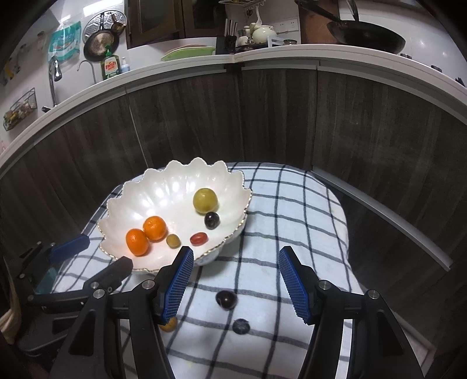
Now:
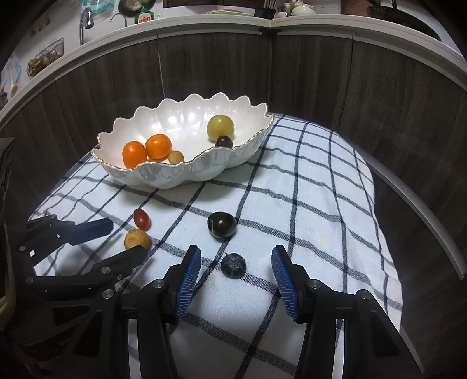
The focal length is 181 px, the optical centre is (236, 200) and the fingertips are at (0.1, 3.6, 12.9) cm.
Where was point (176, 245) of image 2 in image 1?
[196, 317]
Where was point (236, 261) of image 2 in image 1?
[242, 325]
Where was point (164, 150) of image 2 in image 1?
[161, 232]
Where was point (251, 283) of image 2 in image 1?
[255, 335]
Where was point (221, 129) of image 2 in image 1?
[207, 204]
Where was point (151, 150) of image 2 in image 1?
[150, 234]
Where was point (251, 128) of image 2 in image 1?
[232, 196]
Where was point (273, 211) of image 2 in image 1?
[262, 278]
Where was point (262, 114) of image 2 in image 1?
[240, 184]
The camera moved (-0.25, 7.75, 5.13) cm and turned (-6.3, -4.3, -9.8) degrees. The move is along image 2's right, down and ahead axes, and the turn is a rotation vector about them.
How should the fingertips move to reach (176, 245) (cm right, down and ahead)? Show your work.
In image 1: (196, 317)
Lens distortion: too large to triangulate
Depth ~ 16.5 cm
Right of the camera ~ -5.8 cm
Down from the camera ~ 4.3 cm
Offset = (right, down, depth) - fingertips = (-5.8, 4.3, 16.5) - (0.1, 3.6, 12.9) = (-5.9, 0.7, 3.6) cm
Would closing now pinch that exact spot? no
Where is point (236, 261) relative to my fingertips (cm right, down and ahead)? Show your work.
In image 1: (242, 325)
Lens distortion: too large to triangulate
Depth ~ 13.9 cm
Right of the camera ~ 0.0 cm
Down from the camera ~ 4.9 cm
Offset = (right, down, depth) - fingertips = (0.0, 4.9, 13.9) - (0.1, 3.6, 12.9) = (-0.1, 1.3, 1.0) cm
Would closing now pinch that exact spot? maybe
